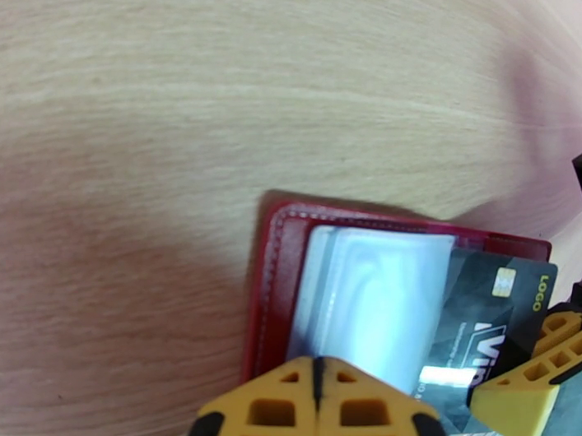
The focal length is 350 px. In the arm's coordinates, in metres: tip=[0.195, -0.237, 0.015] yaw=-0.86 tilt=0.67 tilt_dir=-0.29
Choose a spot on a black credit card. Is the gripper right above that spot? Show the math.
Black credit card: pixel (486, 314)
Spot straight below the gripper: (299, 355)
Offset right in the picture ≈ 0.067 m
Offset up in the picture ≈ 0.001 m
Picture right, in the arm's axes = (cos(yaw), sin(yaw)) = (cos(-0.86), sin(-0.86)) = (0.652, -0.758)
Picture up, in the arm's axes = (-sin(yaw), cos(yaw)) = (0.758, 0.652)
Move = offset right × picture right + offset up × picture up = 0.067 × (0.652, -0.758) + 0.001 × (0.758, 0.652) = (0.044, -0.050) m
New position = tip + move = (0.195, -0.237) + (0.044, -0.050) = (0.239, -0.287) m
Length of the move = √(0.044² + (-0.050)²) = 0.067 m
Lined up (within 0.02 m)? 0.067 ≥ 0.02, so no
